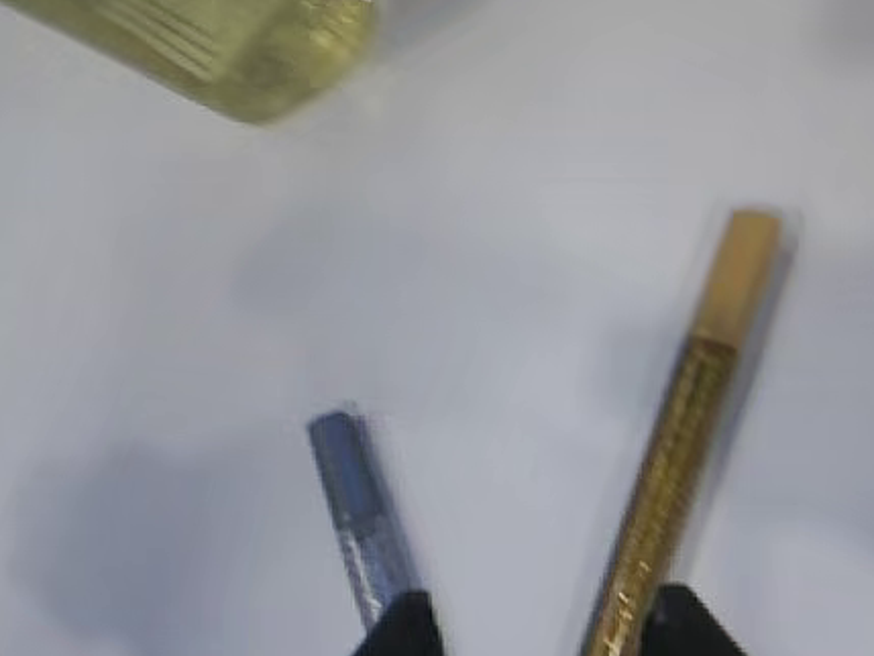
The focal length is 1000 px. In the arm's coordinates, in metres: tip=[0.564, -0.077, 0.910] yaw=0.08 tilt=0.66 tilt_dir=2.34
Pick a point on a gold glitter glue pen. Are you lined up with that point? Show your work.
Gold glitter glue pen: pixel (738, 288)
Going straight down, the gripper lands at: (762, 546)
Error right in the picture ≈ -0.002 m
Error up in the picture ≈ 0.059 m
Picture right, in the arm's axes = (cos(yaw), sin(yaw)) = (cos(0.08), sin(0.08)) = (0.997, 0.080)
Picture up, in the arm's axes = (-sin(yaw), cos(yaw)) = (-0.080, 0.997)
Move = error right * picture right + error up * picture up = -0.002 * (0.997, 0.080) + 0.059 * (-0.080, 0.997) = (-0.007, 0.059) m
Target = tip + move = (0.564, -0.077) + (-0.007, 0.059) = (0.557, -0.018) m
Length of the move = sqrt((-0.007)^2 + 0.059^2) = 0.059 m
Lined up (within 0.02 m)? 0.059 >= 0.02, so no
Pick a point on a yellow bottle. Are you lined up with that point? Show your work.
Yellow bottle: pixel (249, 33)
Going straight down, the gripper lands at: (762, 546)
Error right in the picture ≈ -0.131 m
Error up in the picture ≈ 0.138 m
Picture right, in the arm's axes = (cos(yaw), sin(yaw)) = (cos(0.08), sin(0.08)) = (0.997, 0.080)
Picture up, in the arm's axes = (-sin(yaw), cos(yaw)) = (-0.080, 0.997)
Move = error right * picture right + error up * picture up = -0.131 * (0.997, 0.080) + 0.138 * (-0.080, 0.997) = (-0.142, 0.127) m
Target = tip + move = (0.564, -0.077) + (-0.142, 0.127) = (0.422, 0.050) m
Length of the move = sqrt((-0.142)^2 + 0.127^2) = 0.191 m
Lined up (within 0.02 m)? 0.191 >= 0.02, so no
